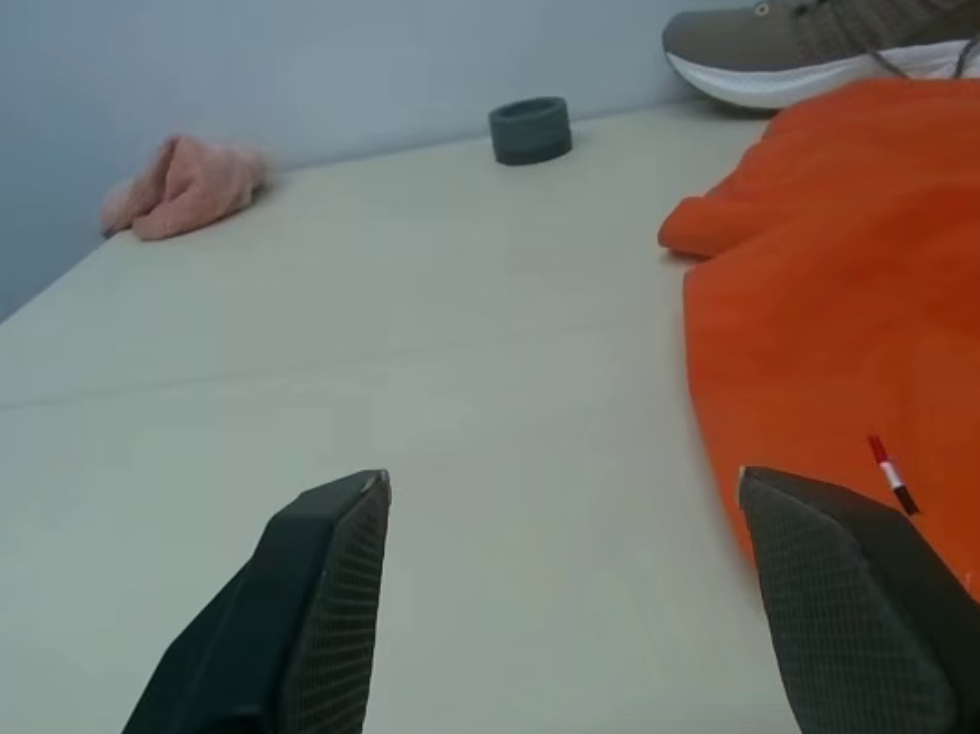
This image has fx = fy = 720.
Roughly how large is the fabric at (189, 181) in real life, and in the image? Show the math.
Actual size ≈ 14.5 cm
Edge pixels: (105, 203), (262, 164)
Size in pixels = √((262 − 105)² + (203 − 164)²) = 162 px
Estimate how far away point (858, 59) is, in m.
0.495
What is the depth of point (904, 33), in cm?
48.1
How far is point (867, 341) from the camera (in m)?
0.245
